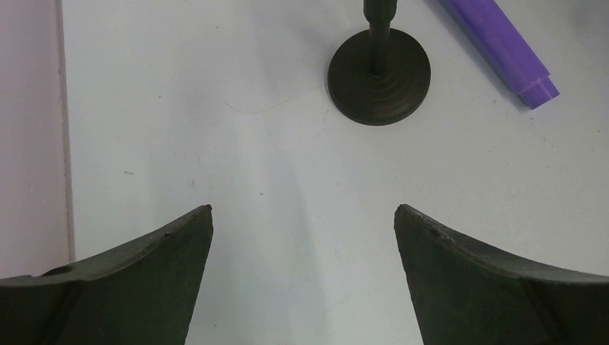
40 cm forward along the gripper axis — would that still leave it short of the black round-base stand at column 379, row 72? (yes/no) Answer: No
sideways move needed to align with the black round-base stand at column 379, row 72? Report lengths in centimetres. Roughly is fine. Answer: The left-right offset of the black round-base stand at column 379, row 72 with respect to the end effector is 8 cm right.
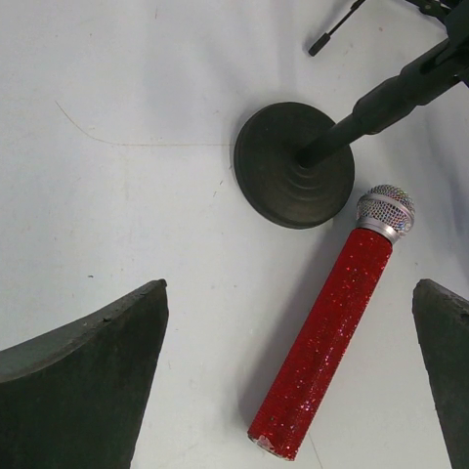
50 cm forward along the gripper axis — would that still leave it short of the black tripod stand at column 292, row 151? (yes/no) Answer: No
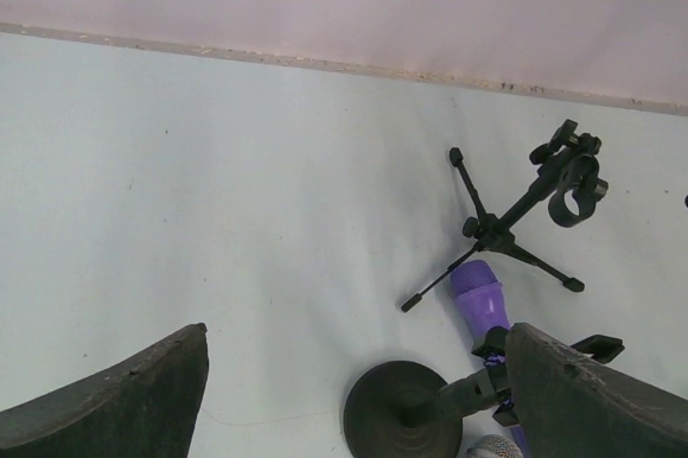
12 cm forward along the gripper axis — would that still leave it short of the purple microphone at column 475, row 281? (yes/no) Answer: Yes
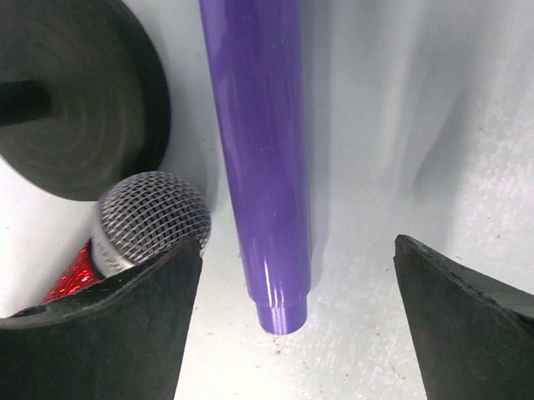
7.4 cm forward along the gripper axis — would that still leave it short of the purple microphone at column 252, row 28? (yes/no) Answer: No
